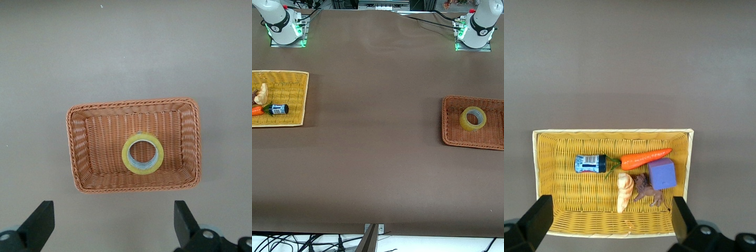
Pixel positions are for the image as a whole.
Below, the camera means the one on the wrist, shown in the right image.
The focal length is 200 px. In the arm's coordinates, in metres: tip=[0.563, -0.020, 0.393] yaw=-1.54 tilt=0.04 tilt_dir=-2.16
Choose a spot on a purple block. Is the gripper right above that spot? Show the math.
Purple block: pixel (663, 174)
Spot straight below the gripper: (617, 132)
Gap right in the picture ≈ 0.111 m
Gap up in the picture ≈ -0.108 m
Picture right, in the arm's axes = (cos(yaw), sin(yaw)) = (cos(-1.54), sin(-1.54)) = (0.031, -1.000)
Picture up, in the arm's axes = (-sin(yaw), cos(yaw)) = (1.000, 0.031)
Move = gap right * picture right + gap up * picture up = 0.111 * (0.031, -1.000) + (-0.108) * (1.000, 0.031) = (-0.105, -0.114) m
Target = tip + move = (0.563, -0.020) + (-0.105, -0.114) = (0.458, -0.134) m
Distance to move = sqrt((-0.105)^2 + (-0.114)^2) = 0.155 m
Lined up (within 0.02 m)? 0.155 >= 0.02, so no
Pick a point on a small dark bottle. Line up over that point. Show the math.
Small dark bottle: pixel (589, 163)
Spot straight below the gripper: (617, 132)
Gap right in the picture ≈ -0.072 m
Gap up in the picture ≈ -0.082 m
Picture right, in the arm's axes = (cos(yaw), sin(yaw)) = (cos(-1.54), sin(-1.54)) = (0.031, -1.000)
Picture up, in the arm's axes = (-sin(yaw), cos(yaw)) = (1.000, 0.031)
Move = gap right * picture right + gap up * picture up = -0.072 * (0.031, -1.000) + (-0.082) * (1.000, 0.031) = (-0.084, 0.069) m
Target = tip + move = (0.563, -0.020) + (-0.084, 0.069) = (0.479, 0.049) m
Distance to move = sqrt((-0.084)^2 + 0.069^2) = 0.109 m
Lined up to begin with (within 0.02 m)? 0.109 >= 0.02, so no
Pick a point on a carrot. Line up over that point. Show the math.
Carrot: pixel (645, 158)
Spot straight below the gripper: (617, 132)
Gap right in the picture ≈ 0.072 m
Gap up in the picture ≈ -0.075 m
Picture right, in the arm's axes = (cos(yaw), sin(yaw)) = (cos(-1.54), sin(-1.54)) = (0.031, -1.000)
Picture up, in the arm's axes = (-sin(yaw), cos(yaw)) = (1.000, 0.031)
Move = gap right * picture right + gap up * picture up = 0.072 * (0.031, -1.000) + (-0.075) * (1.000, 0.031) = (-0.073, -0.074) m
Target = tip + move = (0.563, -0.020) + (-0.073, -0.074) = (0.490, -0.094) m
Distance to move = sqrt((-0.073)^2 + (-0.074)^2) = 0.104 m
Lined up to begin with (within 0.02 m)? 0.104 >= 0.02, so no
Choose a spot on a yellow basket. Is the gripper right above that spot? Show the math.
Yellow basket: pixel (543, 158)
Spot straight below the gripper: (617, 132)
Gap right in the picture ≈ -0.191 m
Gap up in the picture ≈ -0.067 m
Picture right, in the arm's axes = (cos(yaw), sin(yaw)) = (cos(-1.54), sin(-1.54)) = (0.031, -1.000)
Picture up, in the arm's axes = (-sin(yaw), cos(yaw)) = (1.000, 0.031)
Move = gap right * picture right + gap up * picture up = -0.191 * (0.031, -1.000) + (-0.067) * (1.000, 0.031) = (-0.073, 0.189) m
Target = tip + move = (0.563, -0.020) + (-0.073, 0.189) = (0.490, 0.169) m
Distance to move = sqrt((-0.073)^2 + 0.189^2) = 0.203 m
Lined up (within 0.02 m)? 0.203 >= 0.02, so no
